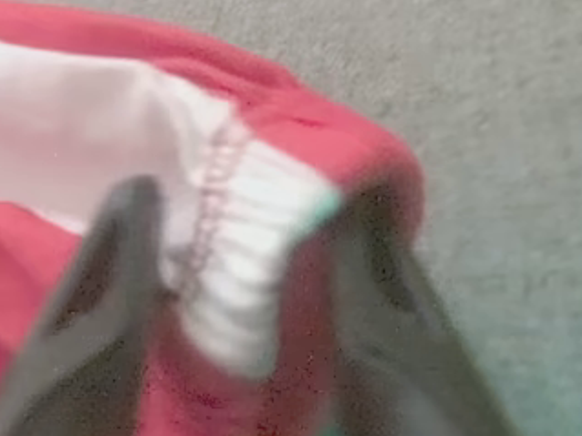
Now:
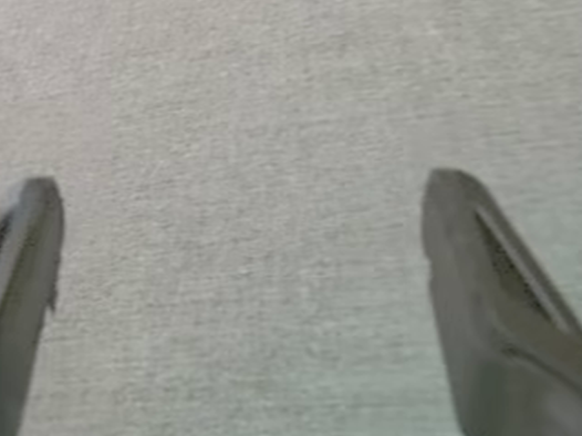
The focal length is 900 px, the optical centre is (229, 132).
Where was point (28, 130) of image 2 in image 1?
hidden
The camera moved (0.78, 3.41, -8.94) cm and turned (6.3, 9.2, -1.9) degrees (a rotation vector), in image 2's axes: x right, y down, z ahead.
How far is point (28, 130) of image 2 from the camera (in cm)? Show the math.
In image 1: hidden, so can't triangulate
Depth ≈ 23.8 cm
